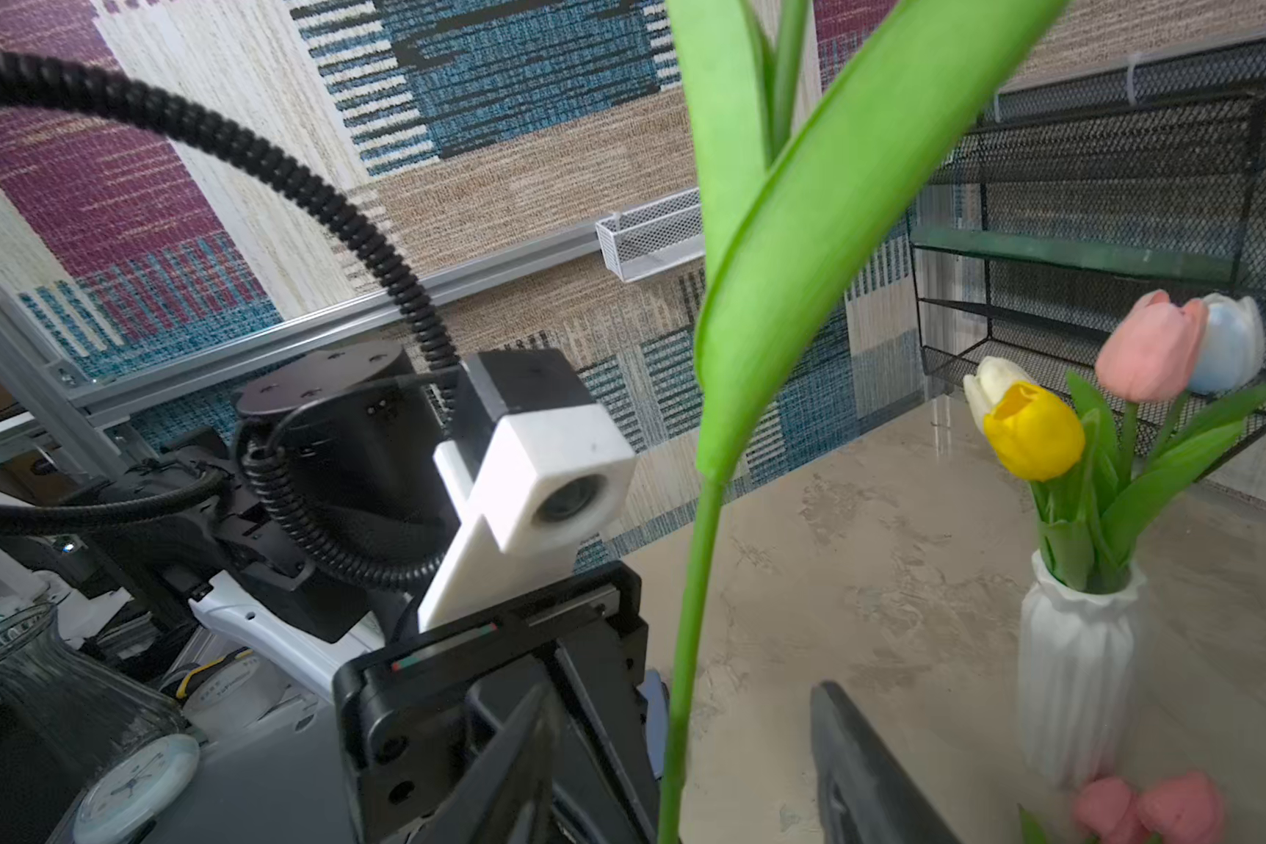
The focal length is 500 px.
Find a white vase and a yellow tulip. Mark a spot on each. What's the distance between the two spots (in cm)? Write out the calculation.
White vase: pixel (1077, 629), depth ≈ 29.1 cm
Yellow tulip: pixel (1033, 430), depth ≈ 21.2 cm
Offset in the image plane ≈ 13.6 cm
Depth offset = 29.1 - 21.2 = 7.9 cm
Straight-line distance = √(offset in the image plane² + depth offset²) = √(13.6² + 7.9²) = 15.7 cm
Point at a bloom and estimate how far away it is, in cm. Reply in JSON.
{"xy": [1234, 338], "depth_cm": 23.0}
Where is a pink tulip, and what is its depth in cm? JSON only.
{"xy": [1145, 362], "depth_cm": 21.9}
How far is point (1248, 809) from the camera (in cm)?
32.7
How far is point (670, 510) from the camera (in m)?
0.785
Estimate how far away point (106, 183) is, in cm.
44.5
